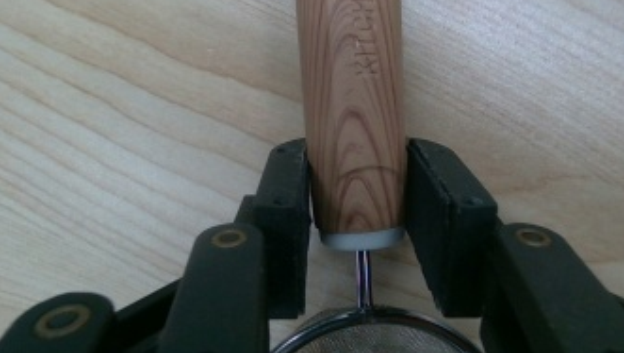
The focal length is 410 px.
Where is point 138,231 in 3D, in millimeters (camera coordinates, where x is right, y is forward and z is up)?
(-53, 129, -17)

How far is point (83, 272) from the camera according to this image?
0.136 m

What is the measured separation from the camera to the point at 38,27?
11.8 cm

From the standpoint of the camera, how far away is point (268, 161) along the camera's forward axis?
89mm

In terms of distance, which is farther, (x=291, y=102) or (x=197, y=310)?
(x=291, y=102)

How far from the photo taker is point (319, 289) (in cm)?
12.4

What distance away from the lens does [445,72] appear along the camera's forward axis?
0.102m

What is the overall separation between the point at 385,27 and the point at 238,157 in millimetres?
58

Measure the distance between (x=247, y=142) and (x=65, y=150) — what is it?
57mm

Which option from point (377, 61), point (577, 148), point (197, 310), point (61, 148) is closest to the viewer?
point (197, 310)

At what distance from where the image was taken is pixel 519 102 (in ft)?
0.332

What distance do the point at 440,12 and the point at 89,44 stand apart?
0.096 m

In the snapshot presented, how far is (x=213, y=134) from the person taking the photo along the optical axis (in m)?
0.117

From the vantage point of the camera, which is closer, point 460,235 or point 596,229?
point 460,235

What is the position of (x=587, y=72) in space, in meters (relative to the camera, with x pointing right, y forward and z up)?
(0.068, 0.097, 0.026)

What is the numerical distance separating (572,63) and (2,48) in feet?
0.511

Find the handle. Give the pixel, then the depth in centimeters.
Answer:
(351,48), 7.8 centimeters

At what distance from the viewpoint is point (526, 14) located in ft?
0.314
